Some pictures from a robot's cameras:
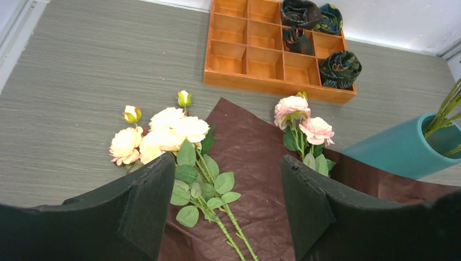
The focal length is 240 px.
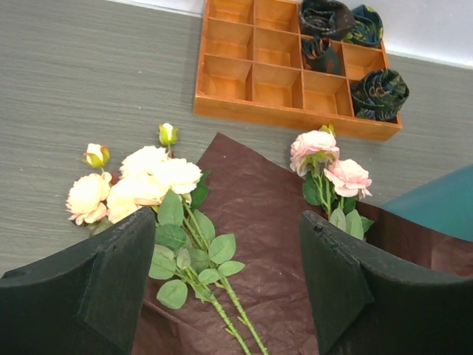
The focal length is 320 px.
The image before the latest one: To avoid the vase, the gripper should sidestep left.
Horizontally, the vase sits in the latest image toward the right.
